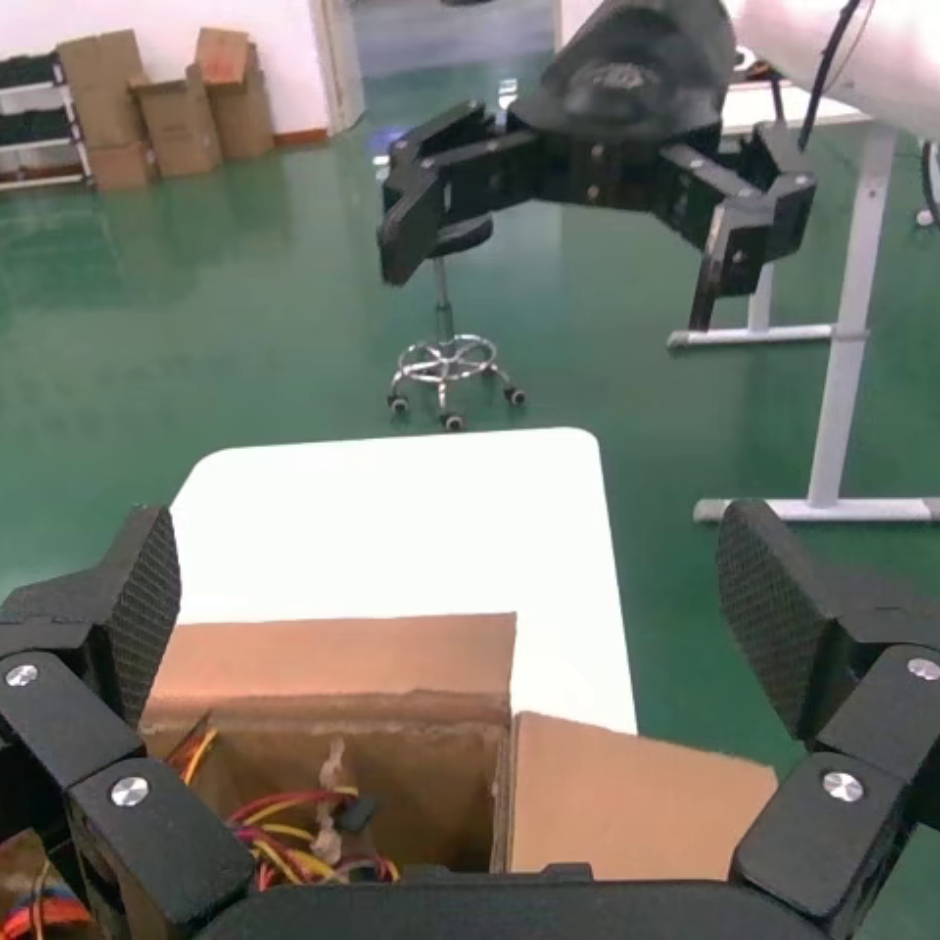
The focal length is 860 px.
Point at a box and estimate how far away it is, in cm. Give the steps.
Position in the image: (173, 98)
Endpoints: (167, 84), (191, 173)
Size in pixels = √((191 - 167)² + (173 - 84)²) = 92 px
Actual size ≈ 51.5 cm
Distance from the camera = focal length × actual size / size in pixels = 860 × 51.5 / 92 = 481.4 cm
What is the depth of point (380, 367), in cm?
295.4
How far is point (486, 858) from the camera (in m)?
0.49
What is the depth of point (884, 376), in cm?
232.8
